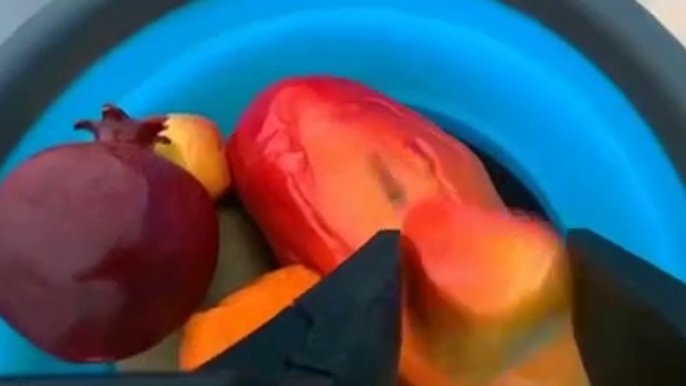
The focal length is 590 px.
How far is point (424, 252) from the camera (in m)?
0.11
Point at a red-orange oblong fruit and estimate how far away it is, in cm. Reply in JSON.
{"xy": [386, 205], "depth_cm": 13.5}
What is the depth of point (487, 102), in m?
0.16
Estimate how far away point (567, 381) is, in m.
0.12
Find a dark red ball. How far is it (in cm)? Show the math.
Location: (96, 250)
Opposite edges: (12, 171), (179, 321)
Apparent size = √((179 - 12)² + (321 - 171)²) = 224 px
Actual size ≈ 4.6 cm
Depth = focal length × actual size / apparent size = 590 × 4.6 / 224 = 12.1 cm
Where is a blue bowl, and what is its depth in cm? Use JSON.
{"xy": [639, 87], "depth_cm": 12.4}
